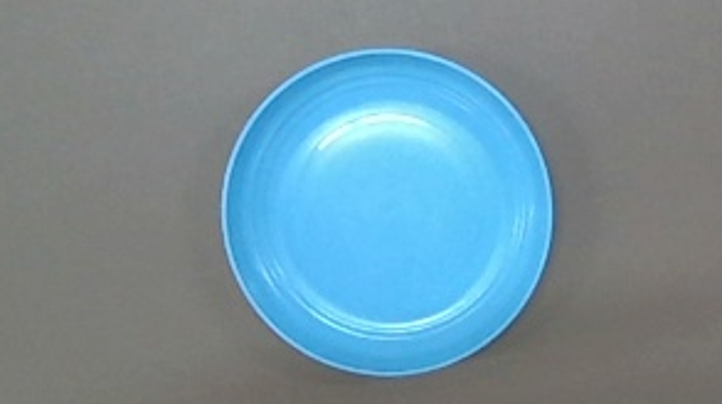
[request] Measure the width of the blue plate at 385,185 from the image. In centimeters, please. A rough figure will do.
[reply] Maybe 20 cm.
